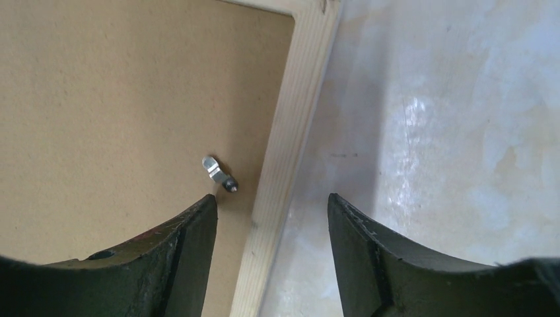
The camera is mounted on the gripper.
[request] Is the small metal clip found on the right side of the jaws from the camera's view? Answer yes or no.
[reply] no
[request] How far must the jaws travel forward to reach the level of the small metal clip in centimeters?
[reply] 1.4
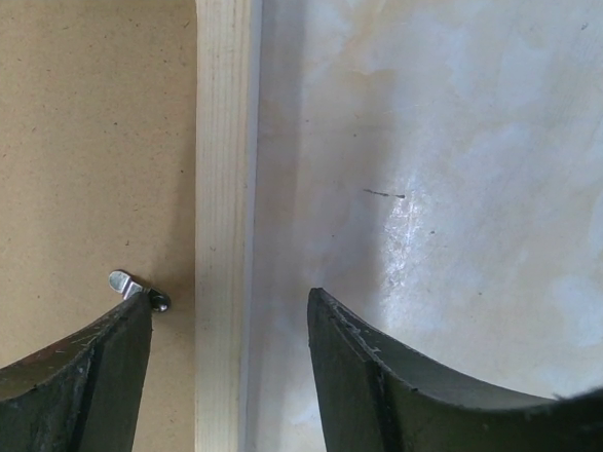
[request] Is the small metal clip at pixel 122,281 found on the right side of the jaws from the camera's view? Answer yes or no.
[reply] no
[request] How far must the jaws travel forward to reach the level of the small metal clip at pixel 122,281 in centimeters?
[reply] 1.1
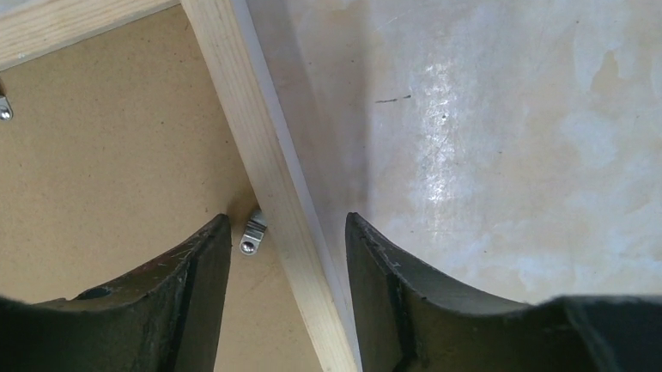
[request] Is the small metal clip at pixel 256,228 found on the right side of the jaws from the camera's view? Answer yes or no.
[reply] no
